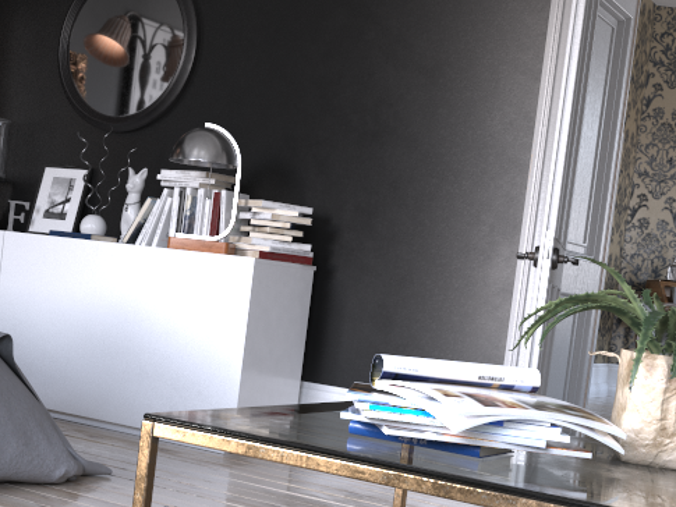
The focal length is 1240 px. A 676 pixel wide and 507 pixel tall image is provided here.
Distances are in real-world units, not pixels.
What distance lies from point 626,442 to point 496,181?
138 inches

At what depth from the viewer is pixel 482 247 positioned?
5616 millimetres

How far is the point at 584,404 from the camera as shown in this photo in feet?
19.9

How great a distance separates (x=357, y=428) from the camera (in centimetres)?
207

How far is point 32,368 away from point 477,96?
246 centimetres

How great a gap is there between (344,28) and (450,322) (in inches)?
59.2

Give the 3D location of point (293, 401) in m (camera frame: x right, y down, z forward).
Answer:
(-0.21, 0.70, 5.82)

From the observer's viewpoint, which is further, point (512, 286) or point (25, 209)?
point (25, 209)

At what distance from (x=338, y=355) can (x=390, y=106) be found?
1192mm

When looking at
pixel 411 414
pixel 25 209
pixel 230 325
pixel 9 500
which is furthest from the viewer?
pixel 25 209

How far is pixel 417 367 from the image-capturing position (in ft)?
6.92

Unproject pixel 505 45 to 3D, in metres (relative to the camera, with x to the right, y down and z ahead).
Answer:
(0.73, -0.91, 5.65)

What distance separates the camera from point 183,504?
13.6 feet

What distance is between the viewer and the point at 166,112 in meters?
6.44

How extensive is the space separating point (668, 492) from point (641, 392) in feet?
1.04

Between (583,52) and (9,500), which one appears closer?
(9,500)

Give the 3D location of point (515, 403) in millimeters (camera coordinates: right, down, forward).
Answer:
(277, 237, 1981)

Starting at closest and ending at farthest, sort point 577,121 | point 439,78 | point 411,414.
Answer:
point 411,414
point 577,121
point 439,78

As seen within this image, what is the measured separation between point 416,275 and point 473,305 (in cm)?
31

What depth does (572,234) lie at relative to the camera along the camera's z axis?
5764 millimetres

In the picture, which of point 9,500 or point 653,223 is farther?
point 653,223

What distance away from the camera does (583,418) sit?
6.55 feet

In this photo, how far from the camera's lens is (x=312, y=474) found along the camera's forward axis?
5.22m
